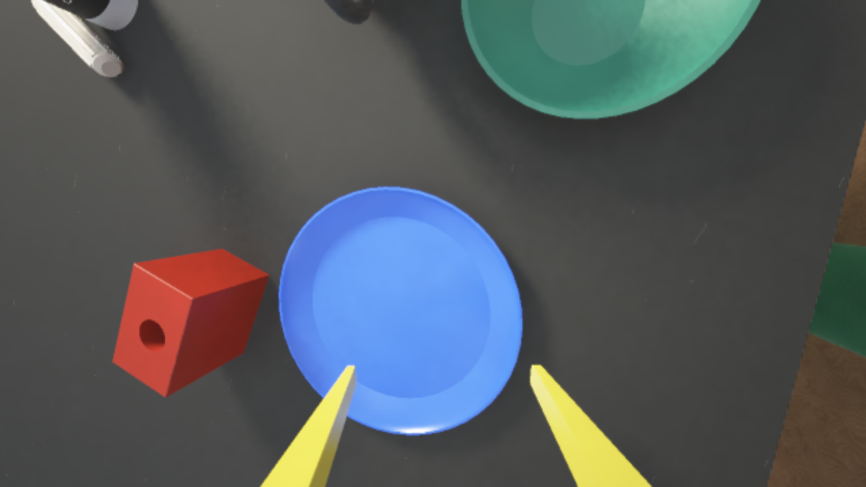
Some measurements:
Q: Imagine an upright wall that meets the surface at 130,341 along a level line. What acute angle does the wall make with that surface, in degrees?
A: 90
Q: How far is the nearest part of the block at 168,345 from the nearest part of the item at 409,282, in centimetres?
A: 2.0
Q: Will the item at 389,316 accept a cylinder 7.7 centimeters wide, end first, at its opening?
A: Yes
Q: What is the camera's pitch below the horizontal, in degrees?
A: 75
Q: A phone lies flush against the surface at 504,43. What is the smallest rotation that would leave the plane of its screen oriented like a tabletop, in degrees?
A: 41
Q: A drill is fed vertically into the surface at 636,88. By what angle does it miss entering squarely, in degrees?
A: 46
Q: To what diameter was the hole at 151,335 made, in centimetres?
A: 2.0
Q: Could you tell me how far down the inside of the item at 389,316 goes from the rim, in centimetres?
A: 1.2
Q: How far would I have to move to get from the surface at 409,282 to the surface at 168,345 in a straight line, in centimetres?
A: 14.8
